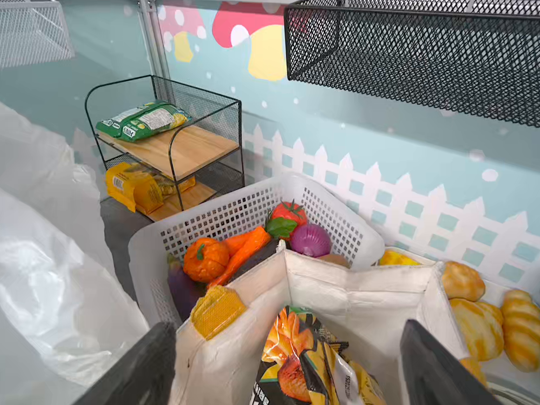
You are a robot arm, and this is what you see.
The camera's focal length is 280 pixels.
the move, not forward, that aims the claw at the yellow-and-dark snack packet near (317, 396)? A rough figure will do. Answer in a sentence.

The in-plane displacement between the gripper axis and the yellow-and-dark snack packet near (317, 396) amounts to 2 cm to the right and 13 cm down.

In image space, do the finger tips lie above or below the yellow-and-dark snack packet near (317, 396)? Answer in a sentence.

In the frame, the finger tips are above the yellow-and-dark snack packet near (317, 396).

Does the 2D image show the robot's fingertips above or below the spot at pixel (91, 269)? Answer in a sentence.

The robot's fingertips appear below the spot at pixel (91, 269) in the 2D image.

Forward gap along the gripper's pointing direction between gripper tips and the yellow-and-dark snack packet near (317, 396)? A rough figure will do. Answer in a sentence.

Along the tool axis, the yellow-and-dark snack packet near (317, 396) sits beyond the tool tip by 5 cm.

